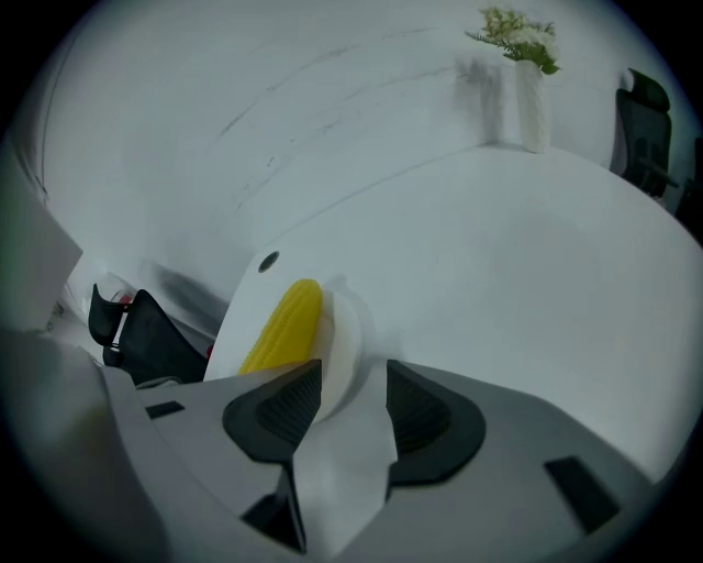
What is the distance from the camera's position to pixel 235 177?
0.332m

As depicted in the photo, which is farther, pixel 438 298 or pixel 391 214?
pixel 391 214

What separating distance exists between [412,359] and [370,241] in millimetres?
182

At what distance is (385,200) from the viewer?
318 mm

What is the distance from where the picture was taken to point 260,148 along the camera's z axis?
298 millimetres

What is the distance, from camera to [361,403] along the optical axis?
124 millimetres

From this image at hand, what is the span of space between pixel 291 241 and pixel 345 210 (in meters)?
0.161

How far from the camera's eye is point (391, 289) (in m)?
0.184

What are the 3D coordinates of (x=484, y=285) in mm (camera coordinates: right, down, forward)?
(127, 5, 135)

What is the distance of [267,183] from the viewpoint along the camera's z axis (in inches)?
14.12

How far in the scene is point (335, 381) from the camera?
14.7 cm

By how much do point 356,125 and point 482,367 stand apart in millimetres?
457

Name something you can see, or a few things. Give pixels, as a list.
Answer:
- black chair (144, 330)
- corn (282, 328)
- small plant (529, 100)

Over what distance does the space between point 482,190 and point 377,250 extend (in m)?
0.206

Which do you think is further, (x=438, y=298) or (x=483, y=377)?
(x=438, y=298)

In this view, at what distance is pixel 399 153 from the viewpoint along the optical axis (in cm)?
33.7

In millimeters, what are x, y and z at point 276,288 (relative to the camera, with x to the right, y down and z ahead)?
(-150, 17, 310)

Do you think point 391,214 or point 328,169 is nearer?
point 391,214
